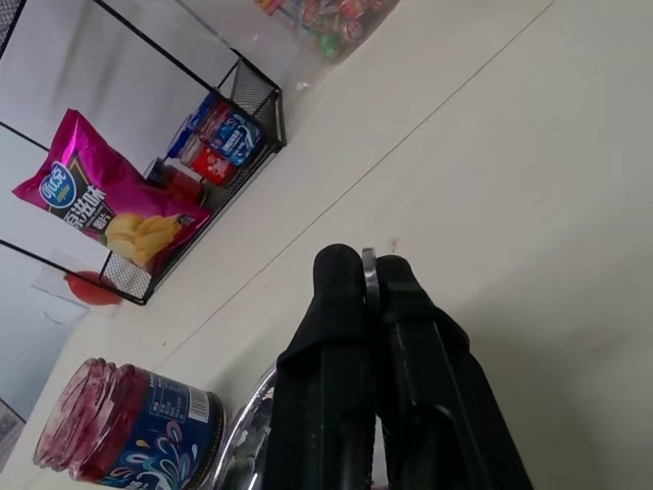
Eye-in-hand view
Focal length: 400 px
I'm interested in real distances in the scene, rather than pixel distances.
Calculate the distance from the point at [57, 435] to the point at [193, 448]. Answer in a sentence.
The actual distance between the point at [57, 435] and the point at [193, 448] is close to 6.6 cm.
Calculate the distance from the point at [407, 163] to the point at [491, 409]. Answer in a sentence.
The actual distance between the point at [407, 163] and the point at [491, 409] is close to 19.2 cm.
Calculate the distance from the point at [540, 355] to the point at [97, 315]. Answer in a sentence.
The actual distance between the point at [540, 355] and the point at [97, 315] is close to 79.1 cm.
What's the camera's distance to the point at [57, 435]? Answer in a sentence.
The point at [57, 435] lies at roughly 19.8 cm from the camera.
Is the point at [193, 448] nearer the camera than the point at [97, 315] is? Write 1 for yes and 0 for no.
1
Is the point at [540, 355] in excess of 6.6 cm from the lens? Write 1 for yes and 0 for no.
1
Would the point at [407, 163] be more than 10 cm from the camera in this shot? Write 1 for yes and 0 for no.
1
